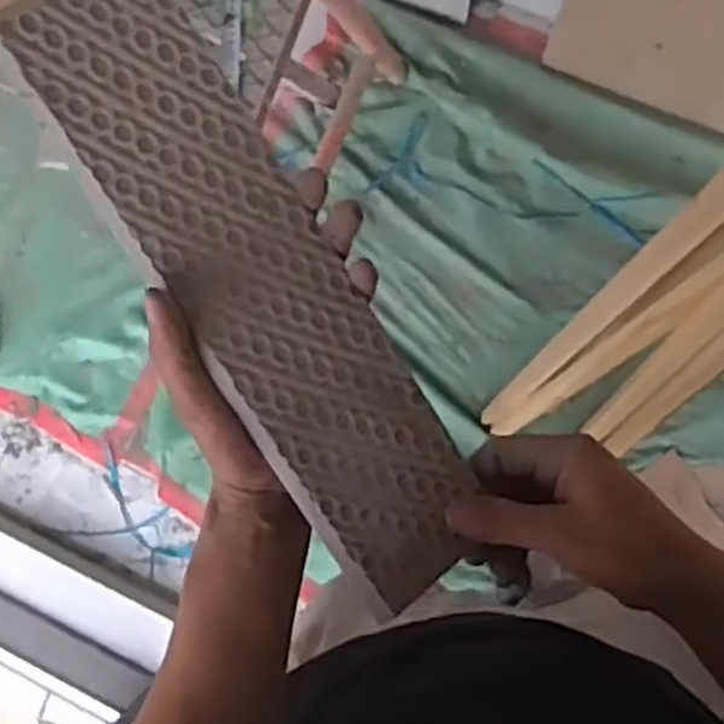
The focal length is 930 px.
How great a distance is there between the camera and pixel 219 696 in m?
0.52

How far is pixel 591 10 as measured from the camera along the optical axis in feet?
5.09

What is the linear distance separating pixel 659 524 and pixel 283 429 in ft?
0.75

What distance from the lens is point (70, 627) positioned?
5.353 ft

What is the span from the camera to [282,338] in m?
0.53

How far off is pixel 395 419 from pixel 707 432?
3.894ft

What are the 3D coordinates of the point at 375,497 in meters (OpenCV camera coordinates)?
(0.007, 0.081, 0.551)

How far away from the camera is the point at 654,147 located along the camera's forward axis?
1717 mm

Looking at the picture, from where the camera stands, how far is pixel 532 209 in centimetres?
169.4

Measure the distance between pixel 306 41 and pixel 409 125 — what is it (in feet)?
0.78

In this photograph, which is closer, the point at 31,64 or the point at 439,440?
the point at 31,64

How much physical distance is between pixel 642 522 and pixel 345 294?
22.0 cm

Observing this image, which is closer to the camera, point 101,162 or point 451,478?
point 101,162

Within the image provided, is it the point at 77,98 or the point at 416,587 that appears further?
the point at 416,587

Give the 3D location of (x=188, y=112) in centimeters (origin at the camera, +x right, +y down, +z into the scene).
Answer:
(-9.7, -13.6, 51.2)

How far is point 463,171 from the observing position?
5.586ft

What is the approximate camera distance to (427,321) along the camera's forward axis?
1697 mm

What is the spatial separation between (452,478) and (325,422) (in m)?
0.09

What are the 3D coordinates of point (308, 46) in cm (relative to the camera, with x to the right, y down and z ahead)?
(-10.2, -56.1, 170.8)

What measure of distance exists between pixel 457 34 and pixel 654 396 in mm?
789

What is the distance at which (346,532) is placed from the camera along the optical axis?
1.768 feet
